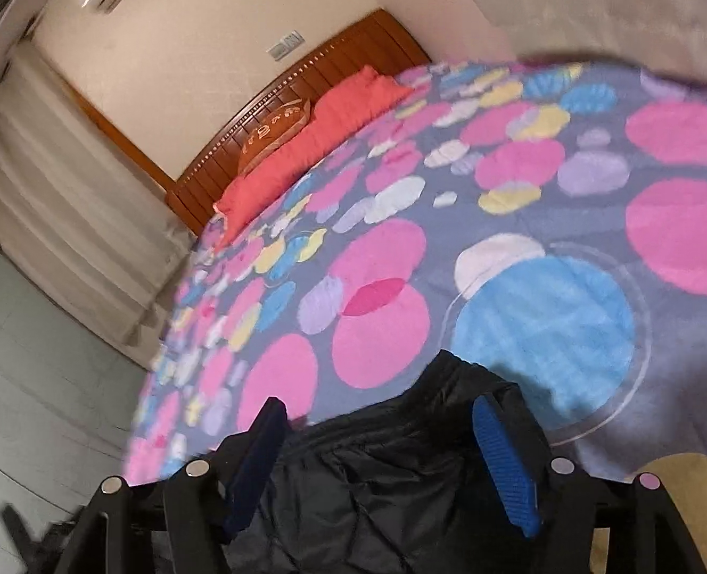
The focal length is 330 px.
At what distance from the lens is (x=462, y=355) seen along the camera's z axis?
0.242m

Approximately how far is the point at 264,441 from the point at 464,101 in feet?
2.434

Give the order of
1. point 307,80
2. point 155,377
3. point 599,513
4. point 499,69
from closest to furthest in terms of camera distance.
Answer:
point 599,513 → point 499,69 → point 155,377 → point 307,80

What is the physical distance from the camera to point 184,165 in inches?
59.31

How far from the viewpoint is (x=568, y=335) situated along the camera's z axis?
0.187 m

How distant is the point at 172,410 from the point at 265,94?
4.492 feet

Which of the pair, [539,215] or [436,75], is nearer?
[539,215]

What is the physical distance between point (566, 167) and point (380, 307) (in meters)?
0.259

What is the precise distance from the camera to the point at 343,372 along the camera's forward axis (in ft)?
1.057

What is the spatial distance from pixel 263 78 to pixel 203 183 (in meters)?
0.609

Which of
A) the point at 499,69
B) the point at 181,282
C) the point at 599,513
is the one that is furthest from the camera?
the point at 181,282

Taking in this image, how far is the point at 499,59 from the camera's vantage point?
0.683 metres

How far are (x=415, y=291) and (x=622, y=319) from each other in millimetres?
198

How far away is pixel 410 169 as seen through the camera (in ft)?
1.704

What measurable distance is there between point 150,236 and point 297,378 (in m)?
1.729

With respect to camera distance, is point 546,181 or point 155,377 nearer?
point 546,181

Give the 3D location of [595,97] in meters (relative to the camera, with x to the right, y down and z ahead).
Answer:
(0.333, -0.288, 0.317)

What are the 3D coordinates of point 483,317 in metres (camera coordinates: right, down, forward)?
(0.105, 0.023, 0.251)

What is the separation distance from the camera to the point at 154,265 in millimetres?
1734

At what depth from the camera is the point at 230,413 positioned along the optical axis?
425 millimetres

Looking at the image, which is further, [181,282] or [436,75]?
[181,282]

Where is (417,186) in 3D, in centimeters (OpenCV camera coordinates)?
(9.1, -14.8, 46.1)

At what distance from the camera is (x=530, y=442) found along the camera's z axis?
0.074 metres
